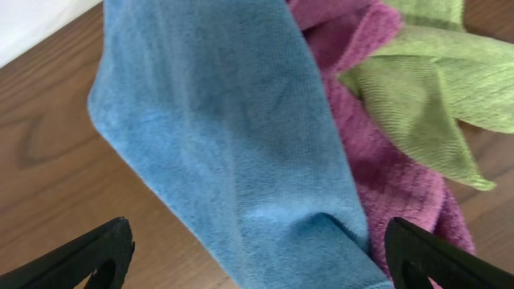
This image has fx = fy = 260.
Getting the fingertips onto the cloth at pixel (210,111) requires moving 3 cm to the left, 2 cm up and 9 cm forward.
